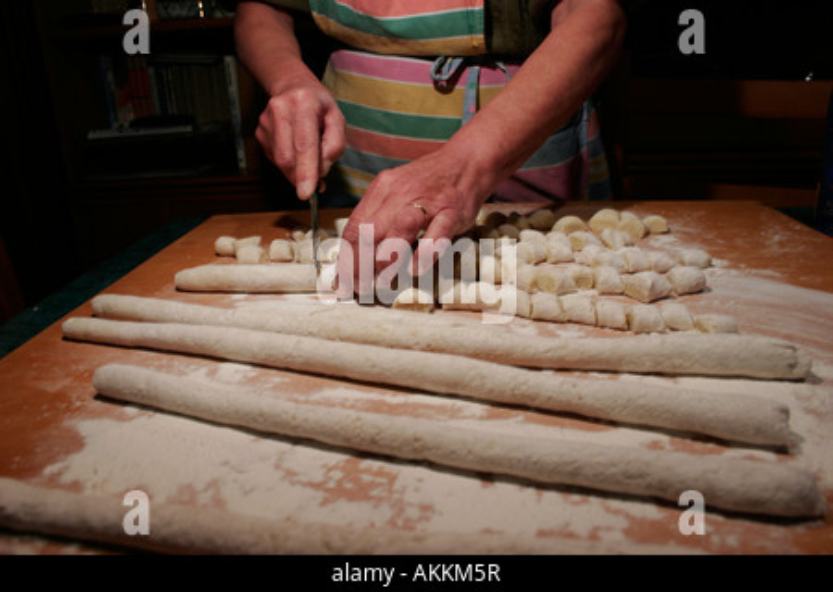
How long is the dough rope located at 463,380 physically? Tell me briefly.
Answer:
Best guess, 500 mm.
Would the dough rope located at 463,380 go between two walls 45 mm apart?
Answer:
yes
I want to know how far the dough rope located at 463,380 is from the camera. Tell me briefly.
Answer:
Depth: 519 mm.
